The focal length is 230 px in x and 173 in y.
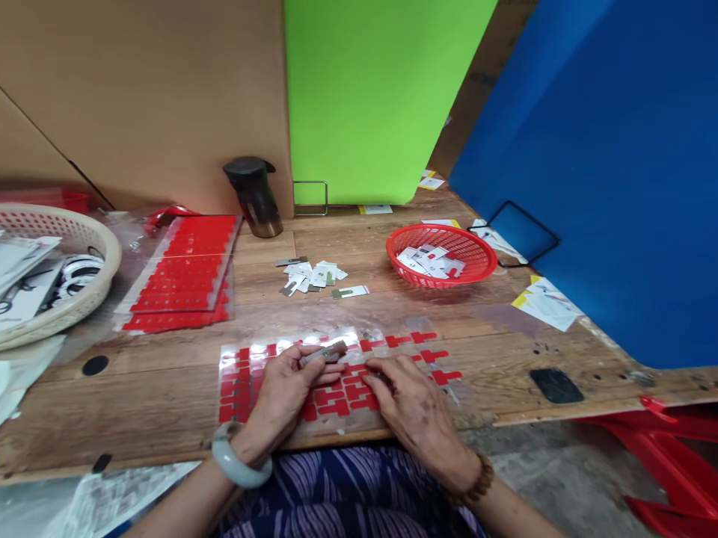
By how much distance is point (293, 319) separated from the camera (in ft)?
1.191

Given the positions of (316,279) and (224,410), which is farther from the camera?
(316,279)

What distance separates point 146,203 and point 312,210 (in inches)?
15.02

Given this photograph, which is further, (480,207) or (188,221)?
(480,207)

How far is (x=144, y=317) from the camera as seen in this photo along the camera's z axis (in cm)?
32.5

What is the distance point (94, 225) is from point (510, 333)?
70.6cm

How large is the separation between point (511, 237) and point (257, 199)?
0.514 m

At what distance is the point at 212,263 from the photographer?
408 millimetres

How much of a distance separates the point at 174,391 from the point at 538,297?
1.942ft

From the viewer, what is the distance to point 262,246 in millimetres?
467

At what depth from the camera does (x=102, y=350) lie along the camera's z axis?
290mm

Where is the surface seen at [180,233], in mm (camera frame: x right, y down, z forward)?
(-389, -103, 454)

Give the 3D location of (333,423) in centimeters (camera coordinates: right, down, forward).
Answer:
(-3.1, 24.2, 27.5)

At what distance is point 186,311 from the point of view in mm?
340

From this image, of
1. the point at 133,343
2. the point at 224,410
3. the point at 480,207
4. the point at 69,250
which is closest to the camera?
the point at 224,410

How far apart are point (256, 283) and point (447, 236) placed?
1.235 feet

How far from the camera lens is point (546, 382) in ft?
1.154

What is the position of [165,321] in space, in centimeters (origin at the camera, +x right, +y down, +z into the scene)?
(-31.0, 11.3, 32.7)

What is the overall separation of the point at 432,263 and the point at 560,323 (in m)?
0.220

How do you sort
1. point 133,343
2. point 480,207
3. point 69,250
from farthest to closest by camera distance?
point 480,207 > point 69,250 > point 133,343

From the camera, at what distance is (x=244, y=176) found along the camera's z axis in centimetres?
35.9

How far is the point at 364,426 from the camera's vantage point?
0.279 m
